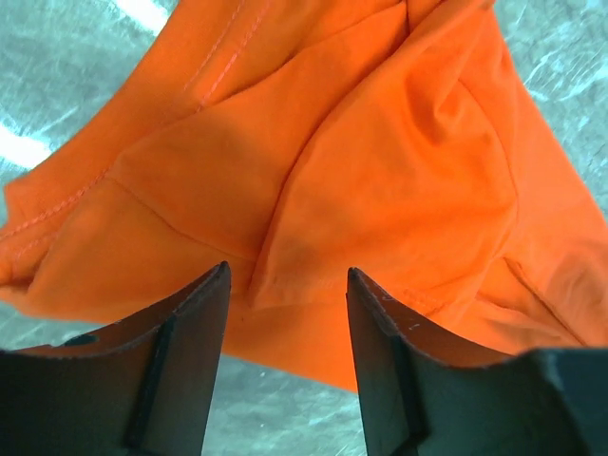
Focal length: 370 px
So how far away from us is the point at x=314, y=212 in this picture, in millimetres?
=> 187 millimetres
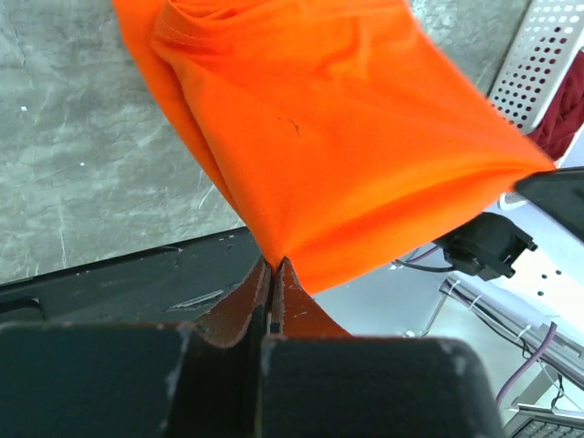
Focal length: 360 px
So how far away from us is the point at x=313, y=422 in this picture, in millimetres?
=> 29 millimetres
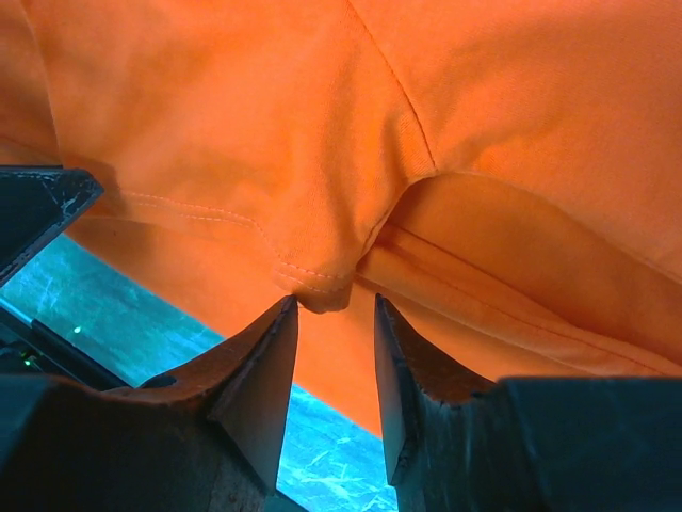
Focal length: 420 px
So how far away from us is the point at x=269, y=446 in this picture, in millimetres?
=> 102 millimetres
